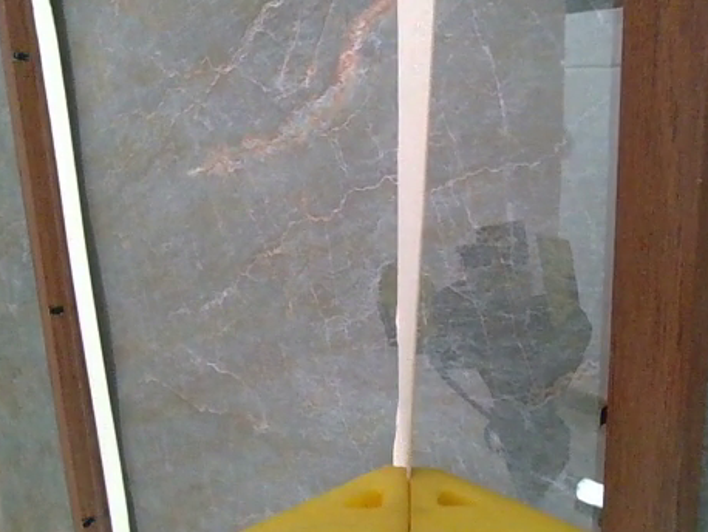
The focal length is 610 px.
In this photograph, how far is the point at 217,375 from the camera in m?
0.254

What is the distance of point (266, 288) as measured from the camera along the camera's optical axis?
8.61 inches

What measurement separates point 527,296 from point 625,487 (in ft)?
0.155

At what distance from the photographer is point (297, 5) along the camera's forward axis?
0.184 m

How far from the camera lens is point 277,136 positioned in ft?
0.660

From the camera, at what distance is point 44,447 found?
0.445 m

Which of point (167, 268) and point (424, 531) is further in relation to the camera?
point (167, 268)

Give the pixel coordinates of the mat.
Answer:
(407, 214)

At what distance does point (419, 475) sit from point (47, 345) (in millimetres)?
322

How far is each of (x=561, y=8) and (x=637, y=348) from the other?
0.239 ft

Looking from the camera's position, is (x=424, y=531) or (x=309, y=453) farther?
(x=309, y=453)

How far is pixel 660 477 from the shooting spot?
0.370 feet

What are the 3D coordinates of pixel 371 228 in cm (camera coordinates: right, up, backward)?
(0.5, 1.1, -17.6)

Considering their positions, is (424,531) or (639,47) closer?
(424,531)

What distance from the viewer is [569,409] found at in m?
0.139

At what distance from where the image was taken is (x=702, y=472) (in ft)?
0.390

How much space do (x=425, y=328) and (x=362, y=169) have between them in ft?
0.161

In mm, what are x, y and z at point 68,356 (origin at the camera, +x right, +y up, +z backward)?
(-158, -51, -352)
